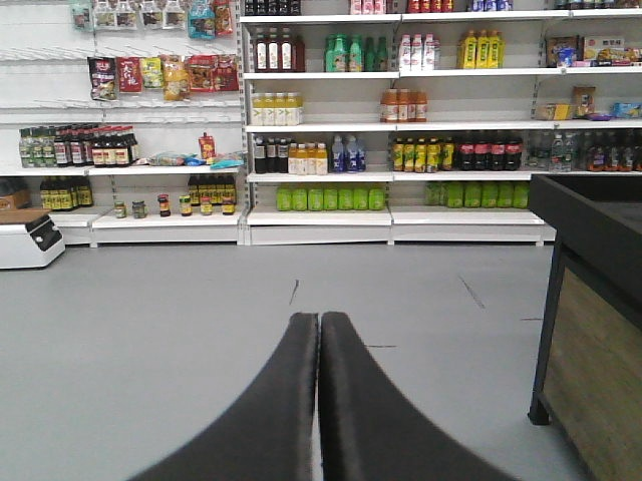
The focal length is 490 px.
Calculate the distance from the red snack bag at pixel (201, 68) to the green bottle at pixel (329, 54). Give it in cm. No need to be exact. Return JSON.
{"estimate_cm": 83}
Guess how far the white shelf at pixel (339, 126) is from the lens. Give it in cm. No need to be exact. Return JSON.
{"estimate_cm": 294}
